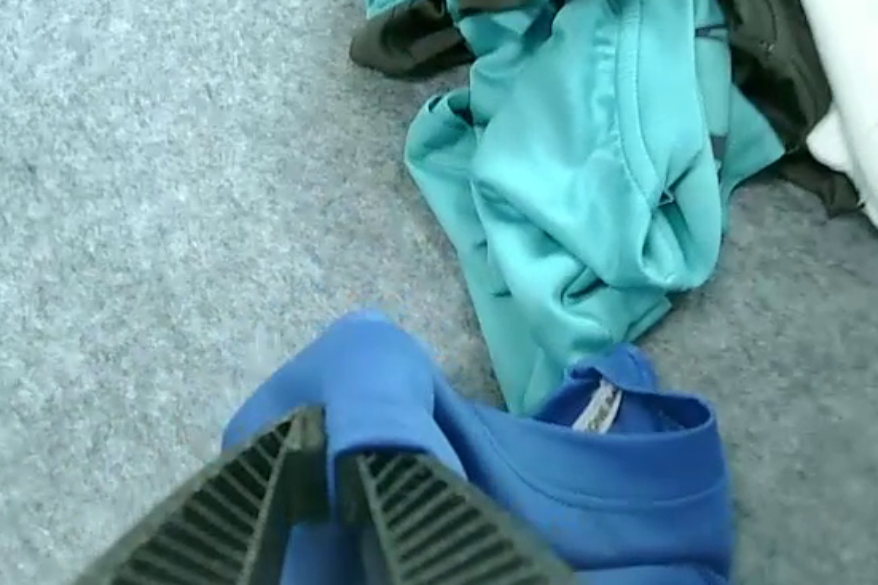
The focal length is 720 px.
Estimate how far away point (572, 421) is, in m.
0.243
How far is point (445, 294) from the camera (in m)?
0.283
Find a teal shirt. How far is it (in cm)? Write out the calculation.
Position in the image: (576, 184)
Edge pixels: (420, 190), (730, 59)
Apparent size = √((730 - 420)² + (190 - 59)²) = 337 px
True size ≈ 12.7 cm
Depth = focal length × true size / apparent size = 720 × 12.7 / 337 = 27.1 cm
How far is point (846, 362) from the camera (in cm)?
27.2
